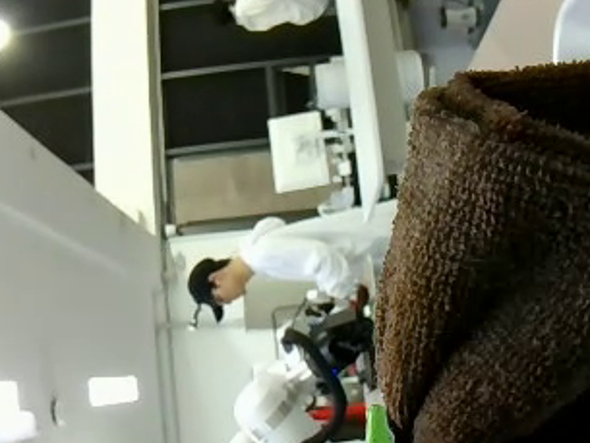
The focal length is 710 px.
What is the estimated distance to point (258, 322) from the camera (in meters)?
5.607

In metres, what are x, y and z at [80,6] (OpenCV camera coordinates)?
(-1.949, -1.966, 6.050)

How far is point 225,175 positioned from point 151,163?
2.175 ft

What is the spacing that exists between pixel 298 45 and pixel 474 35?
13.235 feet

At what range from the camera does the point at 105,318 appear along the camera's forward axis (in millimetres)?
4470

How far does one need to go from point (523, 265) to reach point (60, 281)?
3.983 meters

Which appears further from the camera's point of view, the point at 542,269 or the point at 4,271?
the point at 4,271

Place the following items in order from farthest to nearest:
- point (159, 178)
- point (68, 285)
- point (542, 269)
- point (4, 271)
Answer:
1. point (159, 178)
2. point (68, 285)
3. point (4, 271)
4. point (542, 269)

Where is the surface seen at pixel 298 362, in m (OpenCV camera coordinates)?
(0.007, 0.233, 1.150)

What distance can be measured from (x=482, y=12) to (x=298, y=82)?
4062 mm

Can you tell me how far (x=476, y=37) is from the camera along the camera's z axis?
233.3 cm

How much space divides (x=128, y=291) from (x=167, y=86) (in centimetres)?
204.2

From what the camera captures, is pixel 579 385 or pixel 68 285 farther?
pixel 68 285

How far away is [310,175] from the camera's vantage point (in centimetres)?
541.1

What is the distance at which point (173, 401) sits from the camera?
5.432 meters

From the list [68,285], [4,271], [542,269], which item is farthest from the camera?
[68,285]

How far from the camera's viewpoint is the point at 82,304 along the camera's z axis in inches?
162.21

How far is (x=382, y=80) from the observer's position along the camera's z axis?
1958mm

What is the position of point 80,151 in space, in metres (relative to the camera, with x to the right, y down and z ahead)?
(-1.837, -0.603, 5.850)

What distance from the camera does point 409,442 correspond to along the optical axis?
123 mm

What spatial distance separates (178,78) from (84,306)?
273.1 cm

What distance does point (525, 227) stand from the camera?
10.7cm
